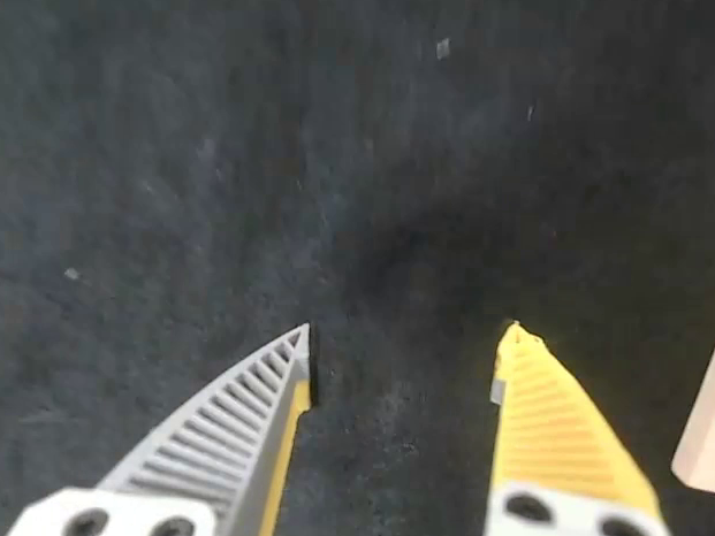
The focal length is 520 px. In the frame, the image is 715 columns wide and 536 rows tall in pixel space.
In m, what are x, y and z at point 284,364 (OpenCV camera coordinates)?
(-0.015, 0.020, 0.110)

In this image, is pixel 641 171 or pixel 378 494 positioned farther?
pixel 378 494

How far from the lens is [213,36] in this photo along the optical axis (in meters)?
0.13

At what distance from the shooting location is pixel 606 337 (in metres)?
0.15

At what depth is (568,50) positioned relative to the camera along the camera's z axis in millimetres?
129

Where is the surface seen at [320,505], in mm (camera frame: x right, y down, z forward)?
(-11, 73, 163)

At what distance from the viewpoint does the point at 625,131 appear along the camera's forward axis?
13.4 cm

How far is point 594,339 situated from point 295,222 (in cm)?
8.9

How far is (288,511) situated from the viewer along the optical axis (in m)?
0.16

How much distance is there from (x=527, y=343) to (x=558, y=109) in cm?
5.9

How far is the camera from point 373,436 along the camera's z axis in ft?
0.51

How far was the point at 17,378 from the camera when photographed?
15.3cm

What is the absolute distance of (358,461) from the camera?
15.9 cm

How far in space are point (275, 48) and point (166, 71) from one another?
1.11 inches

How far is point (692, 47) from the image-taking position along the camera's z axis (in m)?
0.13

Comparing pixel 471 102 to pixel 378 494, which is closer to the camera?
pixel 471 102

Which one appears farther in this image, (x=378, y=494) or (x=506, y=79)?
(x=378, y=494)

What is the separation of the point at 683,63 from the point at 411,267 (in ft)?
0.27

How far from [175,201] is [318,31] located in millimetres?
57

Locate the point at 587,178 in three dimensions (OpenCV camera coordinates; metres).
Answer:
(0.059, -0.023, 0.137)
